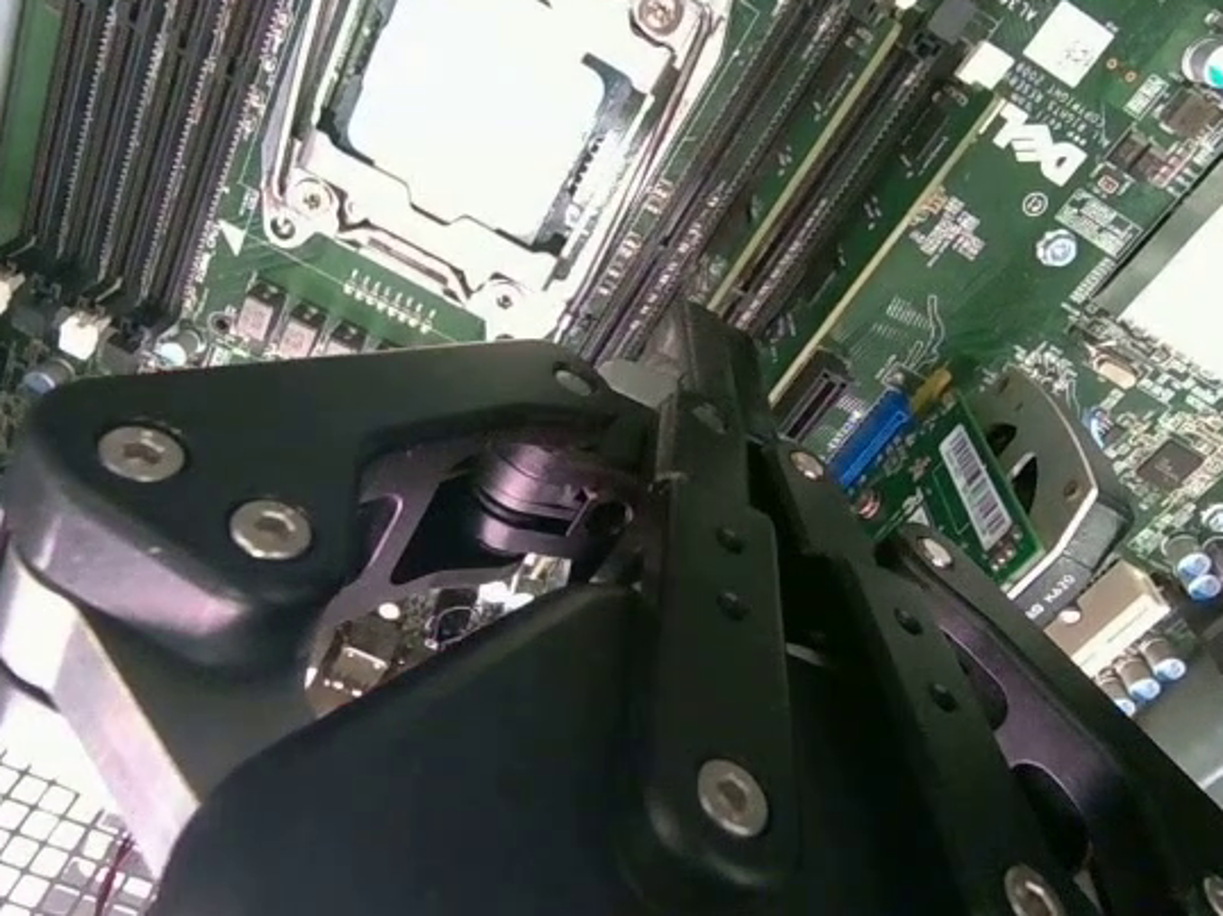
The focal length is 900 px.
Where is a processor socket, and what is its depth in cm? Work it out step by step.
Position in the image: (510, 60)
Edge pixels: (311, 50), (665, 152)
Span in pixels = sqrt((665 - 311)^2 + (152 - 50)^2) = 368 px
Physical span: about 7.4 cm
Depth = focal length * physical span / span in pixels = 900 * 7.4 / 368 = 18.1 cm
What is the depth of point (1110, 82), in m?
0.176
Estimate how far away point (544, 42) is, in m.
0.173
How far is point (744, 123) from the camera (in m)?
0.183
